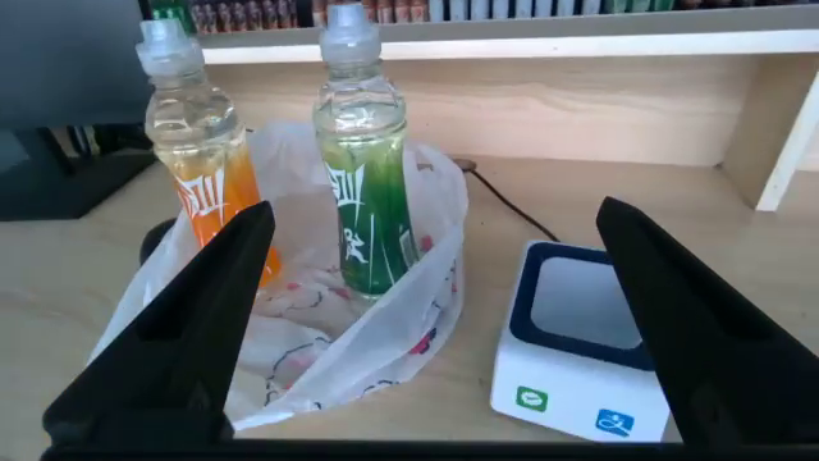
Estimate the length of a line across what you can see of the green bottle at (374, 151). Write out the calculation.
Physical span ≈ 6.3 cm
Edges: (322, 157), (403, 149)
Span in pixels = √((403 - 322)² + (157 - 149)²) = 81 px
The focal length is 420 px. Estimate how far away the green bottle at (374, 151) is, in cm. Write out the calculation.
Depth = focal length × physical span / span in pixels = 420 × 6.3 / 81 = 32.7 cm
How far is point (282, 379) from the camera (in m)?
0.331
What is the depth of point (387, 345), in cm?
32.4
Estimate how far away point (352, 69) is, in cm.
29.5
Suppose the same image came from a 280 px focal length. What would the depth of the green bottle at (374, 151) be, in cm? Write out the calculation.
Depth = focal length × physical span / span in pixels = 280 × 6.3 / 81 = 21.8 cm
